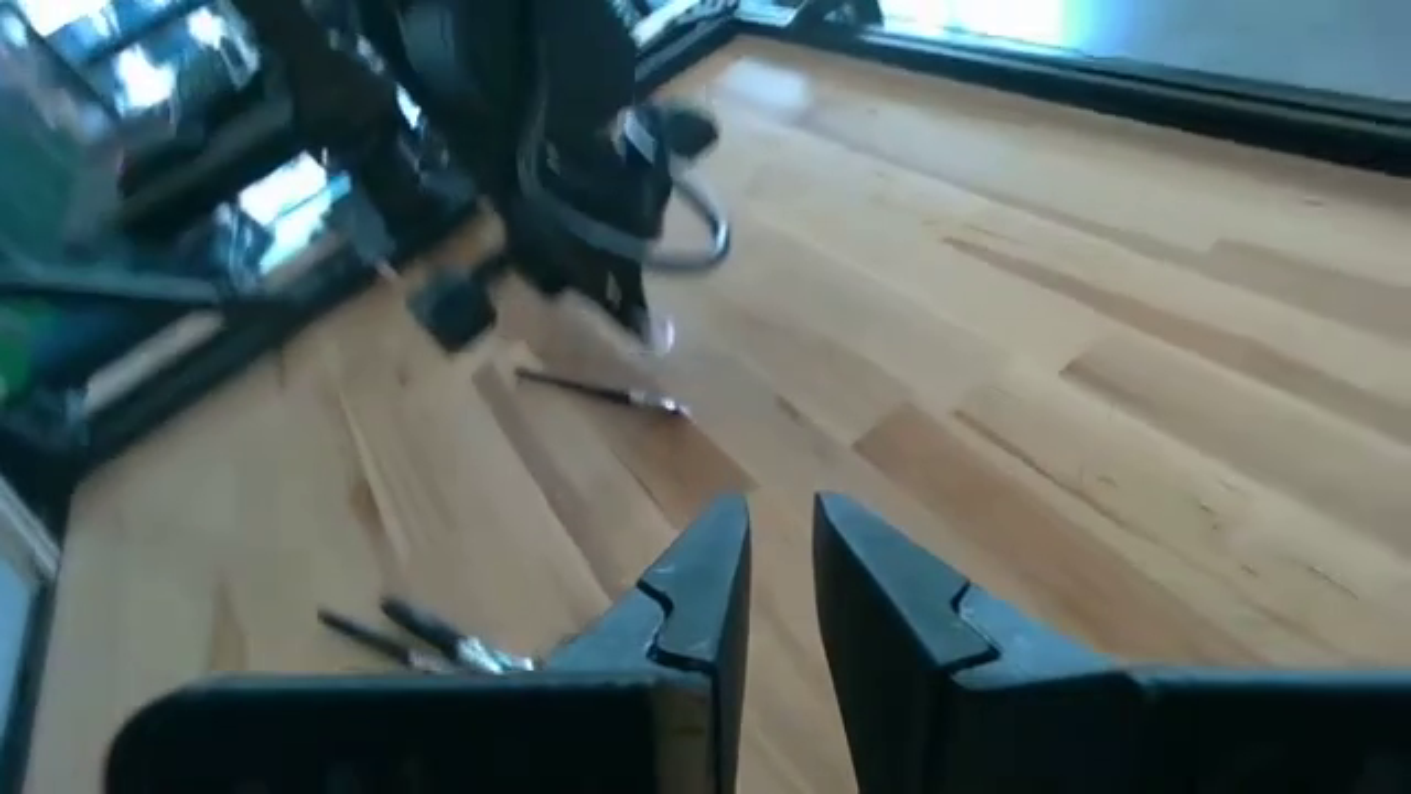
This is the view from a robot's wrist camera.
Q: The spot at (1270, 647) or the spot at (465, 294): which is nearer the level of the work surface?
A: the spot at (1270, 647)
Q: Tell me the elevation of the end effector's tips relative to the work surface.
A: around 18.5 centimetres
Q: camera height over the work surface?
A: around 27.6 centimetres
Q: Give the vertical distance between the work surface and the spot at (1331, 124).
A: around 1.6 centimetres
